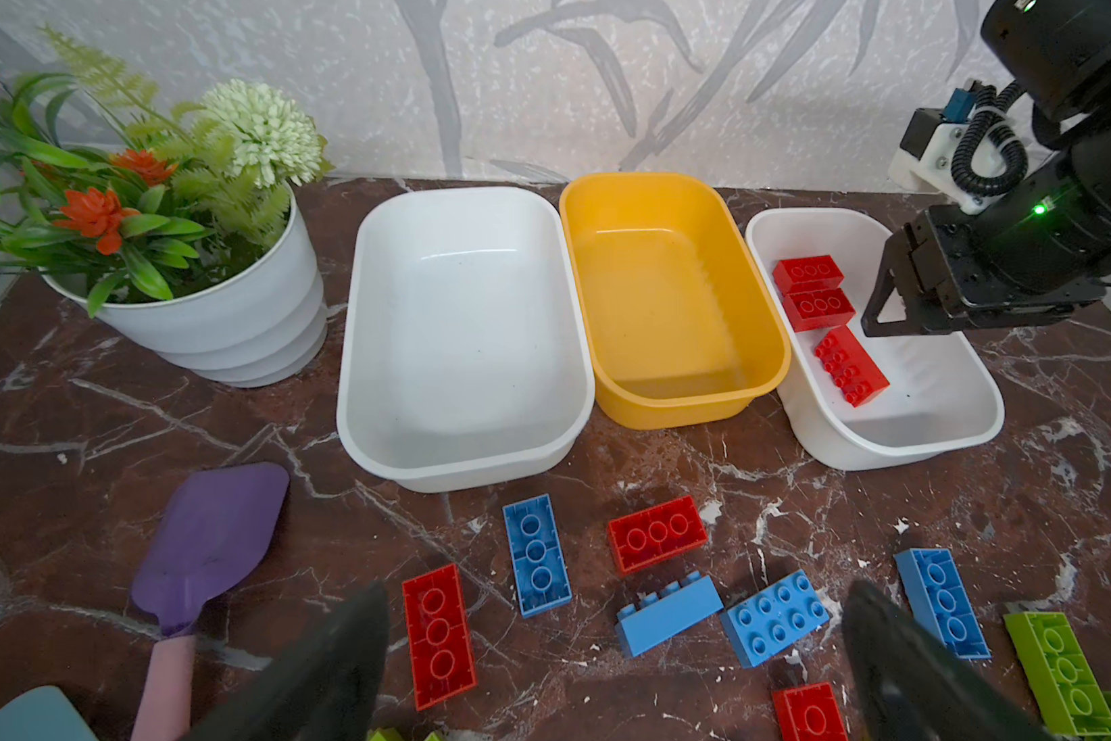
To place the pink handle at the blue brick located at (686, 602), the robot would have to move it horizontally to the right in the image.
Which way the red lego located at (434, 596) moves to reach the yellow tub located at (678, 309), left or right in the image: right.
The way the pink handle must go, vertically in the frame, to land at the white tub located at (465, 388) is up.
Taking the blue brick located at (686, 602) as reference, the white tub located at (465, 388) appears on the left side in the photo.
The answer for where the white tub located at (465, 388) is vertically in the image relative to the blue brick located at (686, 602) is up.
